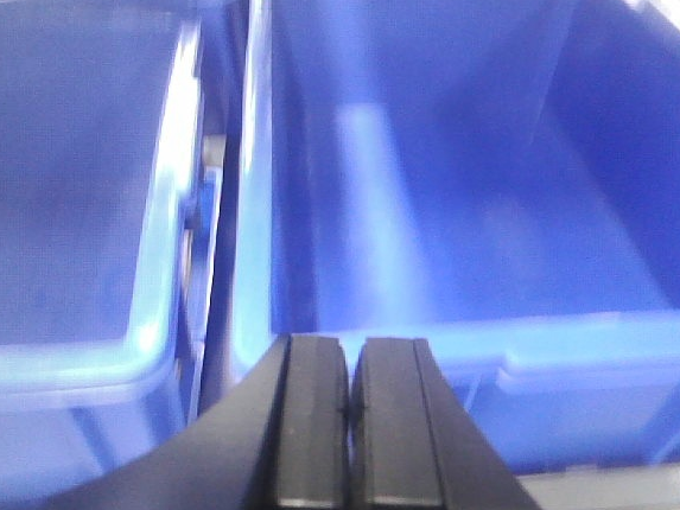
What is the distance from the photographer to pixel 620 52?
0.543 meters

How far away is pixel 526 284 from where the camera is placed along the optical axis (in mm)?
502

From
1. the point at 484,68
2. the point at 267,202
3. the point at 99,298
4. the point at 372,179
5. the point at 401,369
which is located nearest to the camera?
the point at 401,369

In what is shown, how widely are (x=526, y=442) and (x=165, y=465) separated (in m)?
0.307

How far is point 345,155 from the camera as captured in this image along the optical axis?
0.627 meters

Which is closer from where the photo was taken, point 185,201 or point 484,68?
point 185,201

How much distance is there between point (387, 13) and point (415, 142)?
14.0 cm

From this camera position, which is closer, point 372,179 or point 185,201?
point 185,201

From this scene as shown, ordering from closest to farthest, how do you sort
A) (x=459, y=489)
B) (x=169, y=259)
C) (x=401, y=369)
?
(x=459, y=489), (x=401, y=369), (x=169, y=259)

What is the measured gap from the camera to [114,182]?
1.913 feet

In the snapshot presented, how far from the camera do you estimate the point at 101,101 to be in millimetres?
527

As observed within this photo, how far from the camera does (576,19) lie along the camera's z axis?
0.620 meters

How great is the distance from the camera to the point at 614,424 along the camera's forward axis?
0.333 metres

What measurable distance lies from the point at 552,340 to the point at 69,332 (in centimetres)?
36.7

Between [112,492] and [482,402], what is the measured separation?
24.4 centimetres

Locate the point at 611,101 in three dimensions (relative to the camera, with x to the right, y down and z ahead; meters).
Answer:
(0.258, -0.146, 0.558)

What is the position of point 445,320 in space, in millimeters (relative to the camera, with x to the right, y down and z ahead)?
(85, 53, 473)

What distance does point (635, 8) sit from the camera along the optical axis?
51.5cm

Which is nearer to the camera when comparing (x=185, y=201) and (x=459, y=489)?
(x=459, y=489)

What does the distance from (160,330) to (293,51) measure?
0.454m

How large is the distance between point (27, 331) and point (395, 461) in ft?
1.506

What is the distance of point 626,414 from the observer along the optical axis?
0.324 m

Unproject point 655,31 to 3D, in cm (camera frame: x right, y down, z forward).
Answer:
(26.3, -18.7, 48.8)
